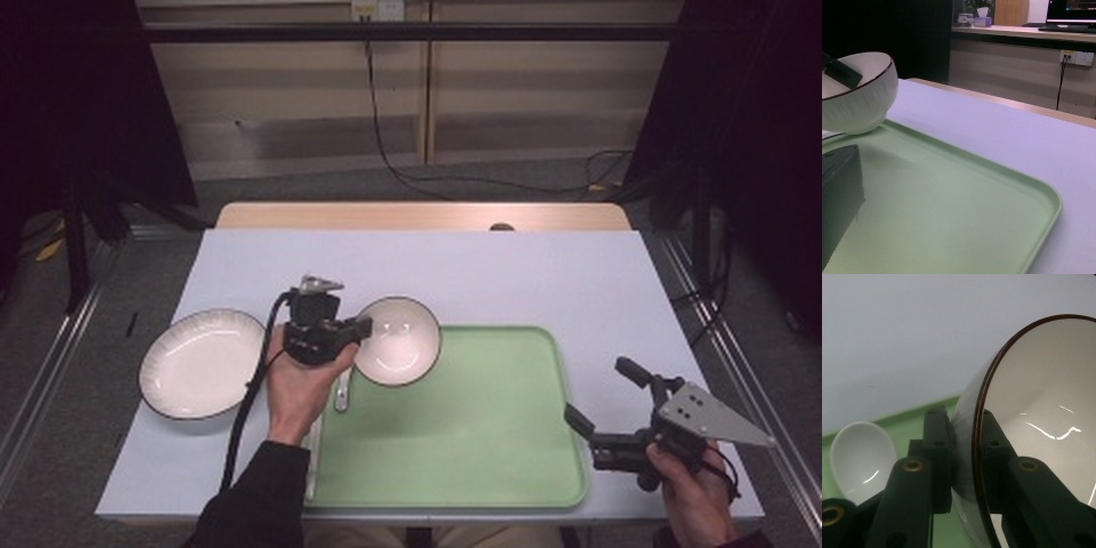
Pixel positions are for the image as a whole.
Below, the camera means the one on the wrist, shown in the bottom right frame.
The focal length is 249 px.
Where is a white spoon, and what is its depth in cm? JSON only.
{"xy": [859, 459], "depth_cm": 17.5}
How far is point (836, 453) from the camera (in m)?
0.167
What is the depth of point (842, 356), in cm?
22.8
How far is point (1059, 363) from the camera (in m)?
0.123
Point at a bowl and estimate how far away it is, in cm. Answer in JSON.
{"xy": [1068, 428], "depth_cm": 13.9}
